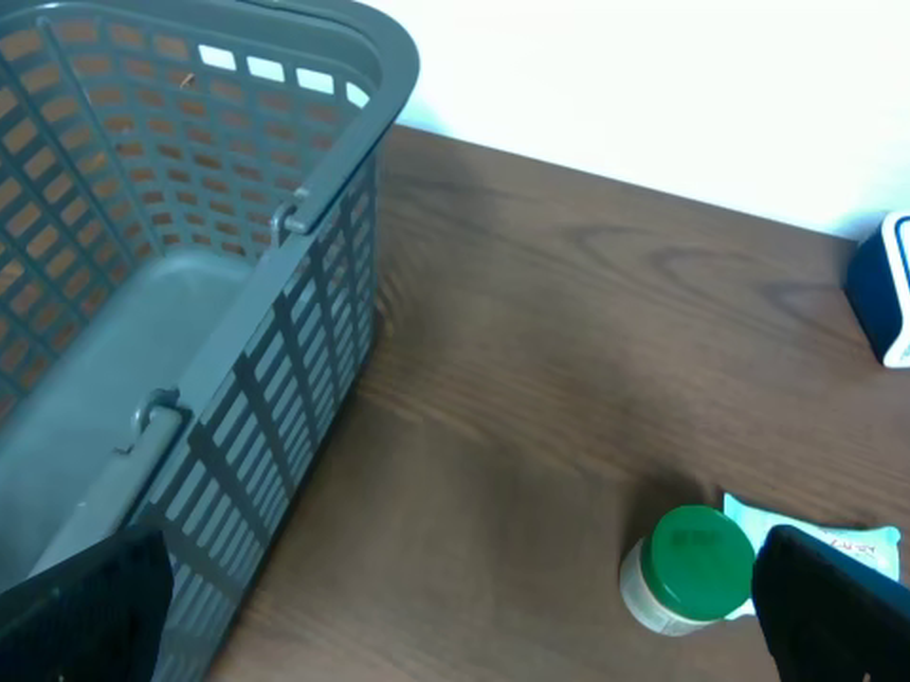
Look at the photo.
> Sideways move to line up with the green-lidded jar, please. Measure in millimetres.
140 millimeters to the right.
> Before grasping, in my camera's picture, do I need to go up or down to point straight at the green-lidded jar?
Down.
> How far forward must the end effector still travel before its fingertips draw even with the green-lidded jar? Measure in millimetres.
204 millimeters.
